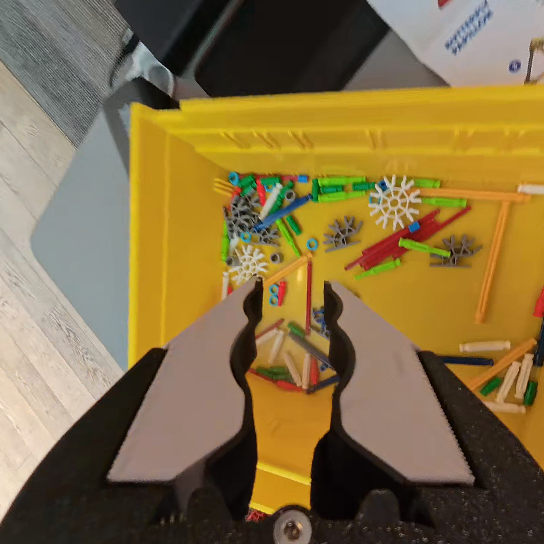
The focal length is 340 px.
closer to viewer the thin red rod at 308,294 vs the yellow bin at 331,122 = yellow bin
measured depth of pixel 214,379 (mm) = 84
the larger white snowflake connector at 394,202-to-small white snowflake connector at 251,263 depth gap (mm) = 42
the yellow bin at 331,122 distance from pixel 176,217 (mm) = 127
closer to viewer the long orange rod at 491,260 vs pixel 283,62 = long orange rod at 491,260
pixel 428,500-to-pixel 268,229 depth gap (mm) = 246
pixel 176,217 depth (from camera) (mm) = 258
